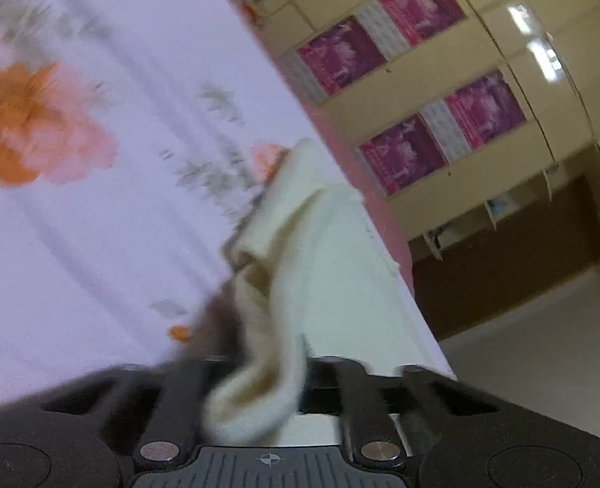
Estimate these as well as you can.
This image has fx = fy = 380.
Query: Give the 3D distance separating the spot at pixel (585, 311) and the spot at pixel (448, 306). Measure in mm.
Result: It comes to 1267 millimetres.
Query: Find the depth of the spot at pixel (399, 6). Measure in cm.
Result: Roughly 190.1 centimetres.
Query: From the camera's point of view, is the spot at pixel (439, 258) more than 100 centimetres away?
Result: yep
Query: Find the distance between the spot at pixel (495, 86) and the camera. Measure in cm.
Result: Looks like 197.6 centimetres.
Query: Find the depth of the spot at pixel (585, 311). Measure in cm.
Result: About 223.5 centimetres from the camera.
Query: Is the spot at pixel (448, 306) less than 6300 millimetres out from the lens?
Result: yep
